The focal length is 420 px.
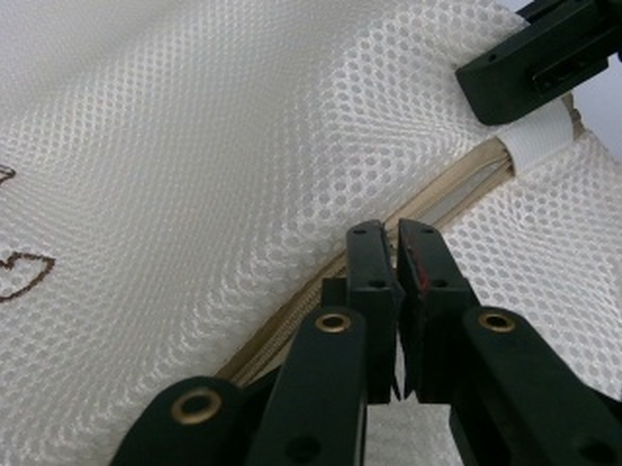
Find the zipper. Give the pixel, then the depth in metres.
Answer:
(442, 199), 0.131 metres

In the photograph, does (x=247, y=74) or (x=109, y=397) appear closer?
(x=109, y=397)

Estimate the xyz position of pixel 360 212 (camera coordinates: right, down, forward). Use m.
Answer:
(0.014, -0.006, 0.117)

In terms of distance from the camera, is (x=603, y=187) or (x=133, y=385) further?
(x=603, y=187)

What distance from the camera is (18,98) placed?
0.202 meters

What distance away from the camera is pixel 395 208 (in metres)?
0.123

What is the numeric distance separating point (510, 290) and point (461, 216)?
2.8 cm

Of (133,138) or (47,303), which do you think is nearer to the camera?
(47,303)

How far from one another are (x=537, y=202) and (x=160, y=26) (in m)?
0.192

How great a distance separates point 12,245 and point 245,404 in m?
0.128

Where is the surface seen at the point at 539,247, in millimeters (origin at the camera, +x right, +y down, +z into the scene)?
(81, 5, 142)

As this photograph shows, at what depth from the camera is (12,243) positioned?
150 mm

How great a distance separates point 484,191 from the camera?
0.468ft

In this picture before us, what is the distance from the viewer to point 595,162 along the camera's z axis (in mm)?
162

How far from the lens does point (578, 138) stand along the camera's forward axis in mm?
162

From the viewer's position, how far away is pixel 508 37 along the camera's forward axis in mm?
152

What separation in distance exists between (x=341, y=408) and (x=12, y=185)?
0.173m

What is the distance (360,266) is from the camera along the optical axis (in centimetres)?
8.4
